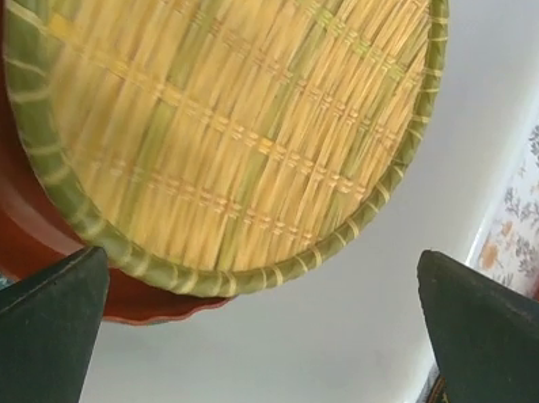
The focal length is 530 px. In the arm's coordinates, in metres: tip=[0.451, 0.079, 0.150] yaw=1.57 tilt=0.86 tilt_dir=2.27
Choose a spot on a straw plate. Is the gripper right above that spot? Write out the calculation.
Straw plate: at (227, 30)
Spot straight below the gripper: (169, 212)
Gap right in the image: about 0.029 m
Gap up in the image: about 0.058 m
Image right, in the arm's axes = (cos(yaw), sin(yaw)) = (cos(1.57), sin(1.57)) = (0.001, 1.000)
Image up, in the arm's axes = (-sin(yaw), cos(yaw)) = (-1.000, 0.001)
Move = gap right * image right + gap up * image up = 0.029 * (0.001, 1.000) + 0.058 * (-1.000, 0.001) = (-0.058, 0.029) m
Goal = tip + move = (0.451, 0.079) + (-0.058, 0.029) = (0.393, 0.108) m
Length of the move = sqrt((-0.058)^2 + 0.029^2) = 0.065 m
Lined up (within 0.02 m)? 0.065 >= 0.02, so no
